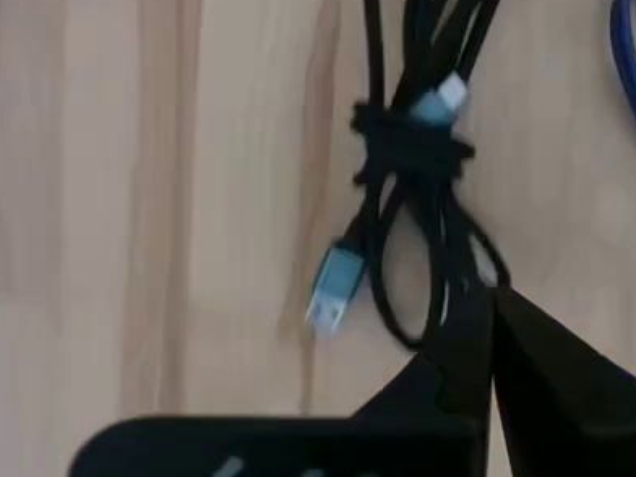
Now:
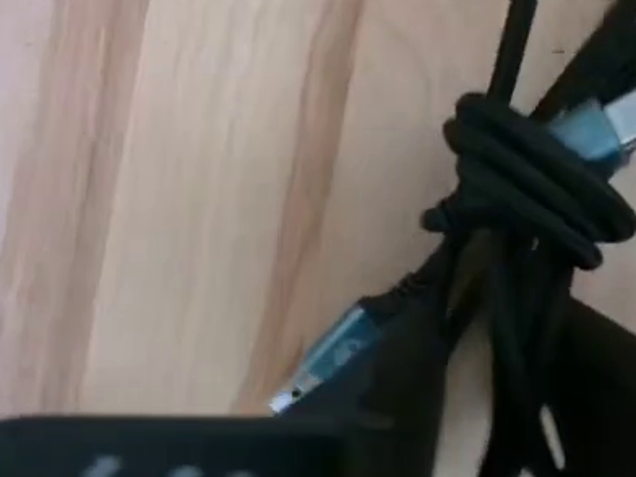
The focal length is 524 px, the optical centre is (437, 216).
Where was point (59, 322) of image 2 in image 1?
[169, 266]
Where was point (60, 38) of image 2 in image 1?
[146, 86]
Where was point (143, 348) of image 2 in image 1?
[223, 278]
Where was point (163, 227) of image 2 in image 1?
[226, 202]
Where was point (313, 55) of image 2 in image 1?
[309, 83]
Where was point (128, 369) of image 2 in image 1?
[215, 292]
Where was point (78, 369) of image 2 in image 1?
[184, 294]
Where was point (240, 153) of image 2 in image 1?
[269, 151]
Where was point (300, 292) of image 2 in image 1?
[316, 236]
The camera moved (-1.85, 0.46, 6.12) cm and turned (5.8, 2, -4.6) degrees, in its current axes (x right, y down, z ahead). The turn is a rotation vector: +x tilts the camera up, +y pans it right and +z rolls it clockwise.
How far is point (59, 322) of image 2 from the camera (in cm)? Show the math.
Match in image 1: (169, 266)
Lens distortion: small
With the camera's turn undone = (169, 266) rotated by (-5.8, -2, 4.6) degrees = (136, 298)
Disparity in x = 136 - 59 = 77 px
Pixels from centre = 136 - 437 = -301 px
Depth = (focal length * move right - pixels from centre * move ahead) / disparity = (524 * (-1.85) - (-301) * 6.12) / 77 = (-969.4 - (-1842.12)) / 77 = 872.72 / 77 = 11.3 cm
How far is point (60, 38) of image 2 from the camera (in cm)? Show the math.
Match in image 1: (146, 86)
Lens distortion: small
With the camera's turn undone = (146, 86) rotated by (-5.8, -2, 4.6) degrees = (138, 116)
Disparity in x = 138 - 60 = 78 px
Pixels from centre = 138 - 437 = -299 px
Depth = (focal length * move right - pixels from centre * move ahead) / disparity = (524 * (-1.85) - (-299) * 6.12) / 78 = (-969.4 - (-1829.88)) / 78 = 860.48 / 78 = 11.0 cm
